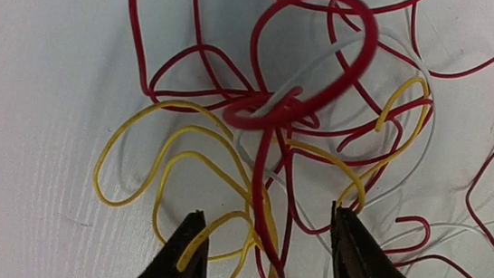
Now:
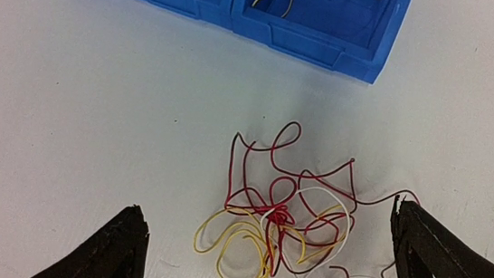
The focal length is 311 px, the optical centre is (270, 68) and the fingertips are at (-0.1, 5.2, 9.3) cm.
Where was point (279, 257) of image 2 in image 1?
[288, 210]
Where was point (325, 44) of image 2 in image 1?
out of view
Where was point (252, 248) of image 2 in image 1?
[222, 183]
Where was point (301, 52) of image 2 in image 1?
out of view
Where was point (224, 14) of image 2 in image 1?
out of view
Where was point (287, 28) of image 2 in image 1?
out of view
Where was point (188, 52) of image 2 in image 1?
out of view
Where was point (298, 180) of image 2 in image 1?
[320, 22]
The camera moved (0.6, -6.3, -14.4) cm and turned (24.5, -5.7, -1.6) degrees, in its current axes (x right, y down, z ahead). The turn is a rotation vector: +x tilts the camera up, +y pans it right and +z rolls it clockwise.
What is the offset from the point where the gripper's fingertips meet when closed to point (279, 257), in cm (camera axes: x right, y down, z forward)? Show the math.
Match in image 1: (288, 210)
Lens distortion: too large to triangulate
Depth ≈ 23.0 cm
Right of the camera ≈ 0.7 cm
Down from the camera ≈ 16.0 cm
Offset = (right, down, depth) − fingertips = (0.7, 16.0, 23.0) − (-0.1, 5.2, 9.3) = (0.8, 10.8, 13.7) cm
Is that point where the fingertips would close? no
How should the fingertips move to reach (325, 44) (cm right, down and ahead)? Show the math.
Match in image 1: out of view, so can't triangulate
Depth ≈ 28.1 cm
Right of the camera = (x − centre x) × depth / focal length = (325 − 270) × 28.1 / 311 = 5.0 cm
Down from the camera = (y − centre y) × depth / focal length = (44 − 68) × 28.1 / 311 = -2.2 cm
Offset = (right, down, depth) − fingertips = (5.0, -2.2, 28.1) − (-0.1, 5.2, 9.3) = (5.1, -7.4, 18.8) cm
Is that point where the fingertips would close? no
